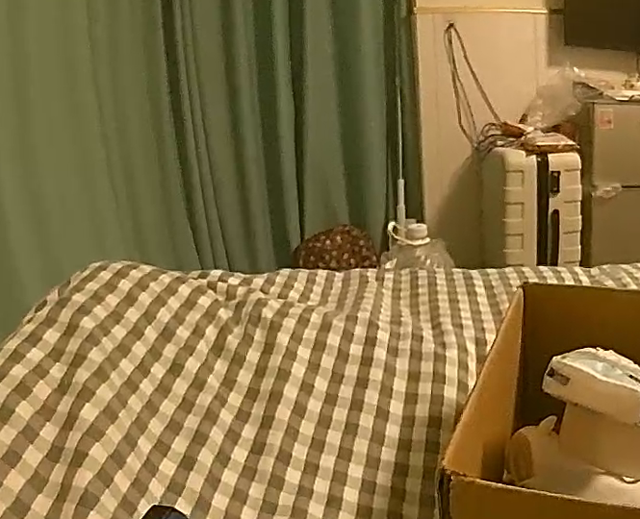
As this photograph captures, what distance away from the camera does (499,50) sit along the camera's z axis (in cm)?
210.4

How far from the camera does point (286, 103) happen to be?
7.484ft

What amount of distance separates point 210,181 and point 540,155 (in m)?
1.232

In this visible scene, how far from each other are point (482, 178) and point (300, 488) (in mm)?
1952

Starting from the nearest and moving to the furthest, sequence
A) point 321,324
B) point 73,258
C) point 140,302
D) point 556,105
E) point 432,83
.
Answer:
1. point 140,302
2. point 321,324
3. point 73,258
4. point 556,105
5. point 432,83

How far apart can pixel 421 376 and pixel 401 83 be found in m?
1.978

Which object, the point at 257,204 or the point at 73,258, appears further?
the point at 257,204

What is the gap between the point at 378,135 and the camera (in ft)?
7.576

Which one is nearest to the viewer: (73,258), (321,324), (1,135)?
(321,324)

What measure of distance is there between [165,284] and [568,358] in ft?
0.967

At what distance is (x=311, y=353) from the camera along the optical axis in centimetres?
42.8

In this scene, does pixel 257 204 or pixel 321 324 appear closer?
pixel 321 324

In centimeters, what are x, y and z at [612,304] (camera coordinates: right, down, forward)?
(18.1, 2.5, 33.6)

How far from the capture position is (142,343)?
38.3cm

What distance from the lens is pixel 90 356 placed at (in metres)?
0.339

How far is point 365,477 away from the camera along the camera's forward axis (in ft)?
1.124

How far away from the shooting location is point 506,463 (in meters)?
0.324

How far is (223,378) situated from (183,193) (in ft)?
6.424

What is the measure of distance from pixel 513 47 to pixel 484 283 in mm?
1825

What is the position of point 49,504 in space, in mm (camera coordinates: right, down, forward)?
(-139, 112, 253)

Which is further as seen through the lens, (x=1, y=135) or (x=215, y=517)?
(x=1, y=135)

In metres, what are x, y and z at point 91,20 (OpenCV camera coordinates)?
(-0.640, -0.657, 1.446)

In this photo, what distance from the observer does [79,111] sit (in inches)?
54.17
